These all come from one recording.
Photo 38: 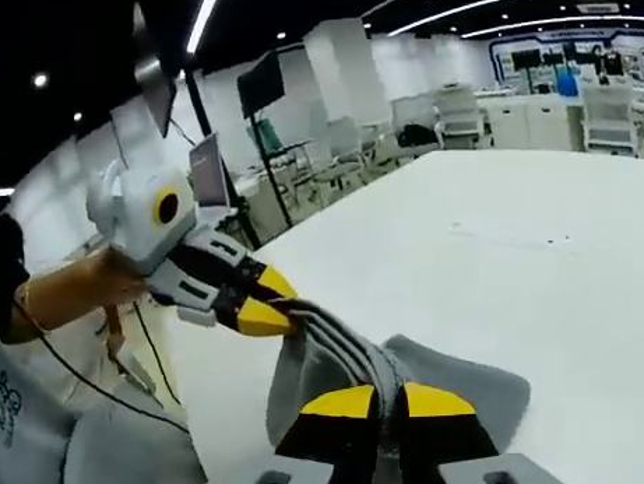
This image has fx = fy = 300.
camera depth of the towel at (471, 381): 25.4 cm
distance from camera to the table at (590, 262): 30.0 cm
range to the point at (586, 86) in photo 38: 147.8 cm
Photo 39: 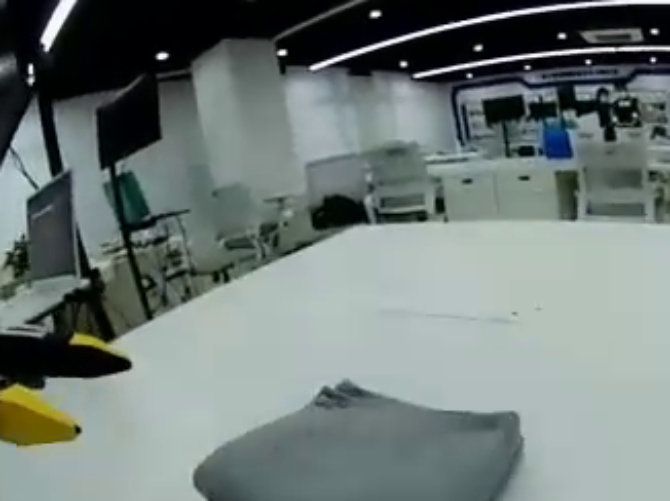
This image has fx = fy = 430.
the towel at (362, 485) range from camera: 23.1 cm
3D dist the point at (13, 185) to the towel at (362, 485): 508.6 cm
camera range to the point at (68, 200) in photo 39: 80.0 cm
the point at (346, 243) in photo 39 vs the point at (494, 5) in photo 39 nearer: The point at (346, 243) in photo 39
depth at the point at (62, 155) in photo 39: 423.0 cm
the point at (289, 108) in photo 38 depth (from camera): 480.3 cm
